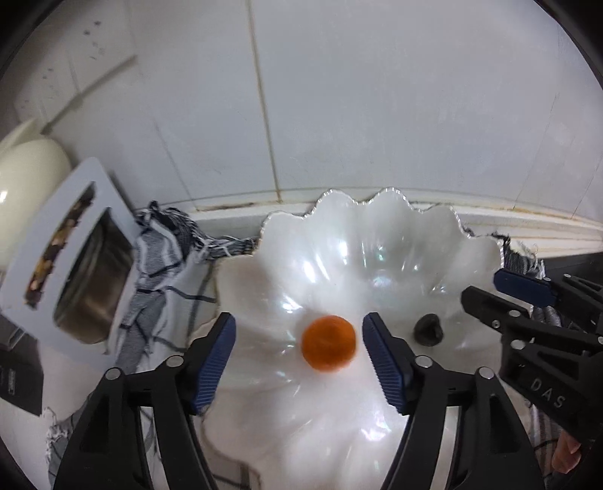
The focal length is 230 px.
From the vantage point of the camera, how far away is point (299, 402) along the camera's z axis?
0.523ft

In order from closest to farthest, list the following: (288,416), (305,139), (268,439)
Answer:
1. (268,439)
2. (288,416)
3. (305,139)

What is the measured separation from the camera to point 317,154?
0.676 feet

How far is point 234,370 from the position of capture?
0.15m

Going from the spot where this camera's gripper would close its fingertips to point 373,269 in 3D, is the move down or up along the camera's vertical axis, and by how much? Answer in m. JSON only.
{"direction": "up", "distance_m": 0.021}

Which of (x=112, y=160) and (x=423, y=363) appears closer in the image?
(x=423, y=363)

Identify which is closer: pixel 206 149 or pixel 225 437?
pixel 225 437

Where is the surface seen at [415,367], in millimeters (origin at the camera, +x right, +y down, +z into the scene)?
(43, 41, 70)

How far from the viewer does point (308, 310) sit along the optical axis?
0.681 feet

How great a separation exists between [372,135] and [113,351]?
338 mm

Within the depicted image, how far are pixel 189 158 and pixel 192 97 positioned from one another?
0.226 feet

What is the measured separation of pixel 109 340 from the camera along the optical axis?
178 millimetres

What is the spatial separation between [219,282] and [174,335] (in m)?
0.10

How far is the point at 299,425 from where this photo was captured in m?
0.14

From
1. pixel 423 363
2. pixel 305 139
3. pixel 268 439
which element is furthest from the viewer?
pixel 305 139

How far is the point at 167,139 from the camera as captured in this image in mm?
183

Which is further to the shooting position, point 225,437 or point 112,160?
point 112,160

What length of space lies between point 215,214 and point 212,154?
7.4cm

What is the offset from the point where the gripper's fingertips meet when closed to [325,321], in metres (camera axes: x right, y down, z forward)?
(0.021, 0.015, 0.040)

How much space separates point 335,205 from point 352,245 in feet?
0.14

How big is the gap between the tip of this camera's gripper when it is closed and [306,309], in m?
0.08

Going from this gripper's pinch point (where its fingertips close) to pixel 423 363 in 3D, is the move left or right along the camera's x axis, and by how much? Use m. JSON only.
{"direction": "right", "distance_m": 0.047}

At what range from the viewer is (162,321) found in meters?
0.20

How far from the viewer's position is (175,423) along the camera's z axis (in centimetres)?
4.5

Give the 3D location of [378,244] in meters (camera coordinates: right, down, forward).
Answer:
(0.081, -0.012, 0.226)

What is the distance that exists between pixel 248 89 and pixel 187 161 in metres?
0.10

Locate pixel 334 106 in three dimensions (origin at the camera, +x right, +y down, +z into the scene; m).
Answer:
(0.030, -0.126, 0.166)
